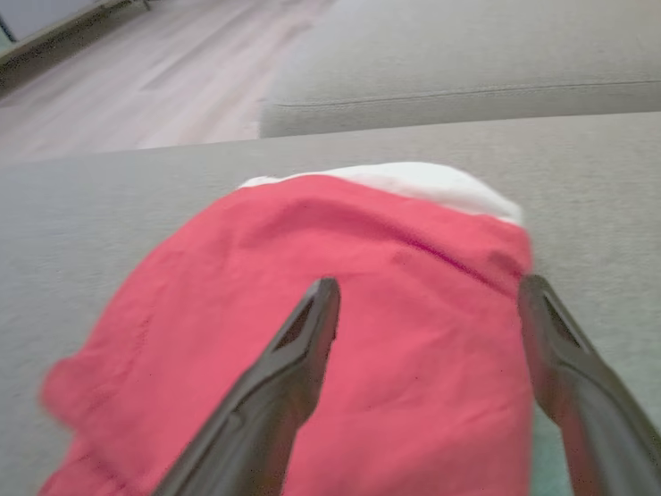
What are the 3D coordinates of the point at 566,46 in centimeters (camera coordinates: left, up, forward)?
(-24.8, 21.5, 42.8)

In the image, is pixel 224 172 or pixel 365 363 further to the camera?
pixel 224 172

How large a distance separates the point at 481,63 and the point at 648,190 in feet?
0.965

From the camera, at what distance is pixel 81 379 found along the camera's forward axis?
0.163 meters

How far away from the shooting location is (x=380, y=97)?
0.486m

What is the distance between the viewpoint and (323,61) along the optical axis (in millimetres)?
551

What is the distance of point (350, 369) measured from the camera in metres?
0.136

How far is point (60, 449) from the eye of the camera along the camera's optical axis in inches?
7.77

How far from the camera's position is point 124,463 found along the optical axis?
0.139 meters

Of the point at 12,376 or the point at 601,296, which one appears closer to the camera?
the point at 601,296

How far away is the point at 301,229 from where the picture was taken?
0.613 feet

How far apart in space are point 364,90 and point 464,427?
1.441ft

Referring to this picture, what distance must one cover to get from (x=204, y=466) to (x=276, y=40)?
204.2 cm

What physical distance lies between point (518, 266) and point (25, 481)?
21.0cm

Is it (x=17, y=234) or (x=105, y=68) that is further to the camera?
(x=105, y=68)

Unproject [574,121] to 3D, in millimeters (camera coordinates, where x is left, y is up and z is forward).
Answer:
(-179, 95, 298)

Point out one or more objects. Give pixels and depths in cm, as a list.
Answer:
- garment (403, 238): 16.8 cm

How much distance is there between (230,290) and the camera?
177mm
